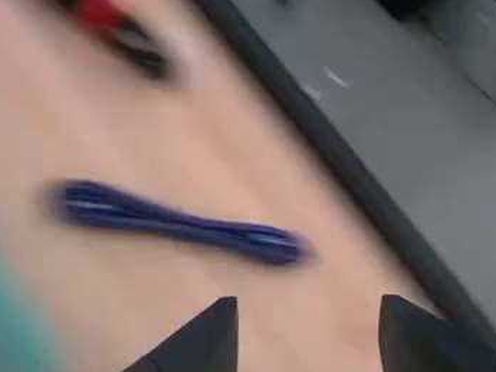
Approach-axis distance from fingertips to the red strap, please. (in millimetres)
256mm
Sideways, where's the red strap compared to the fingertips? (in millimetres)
129mm to the left
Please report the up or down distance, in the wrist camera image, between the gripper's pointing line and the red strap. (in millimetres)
86mm up
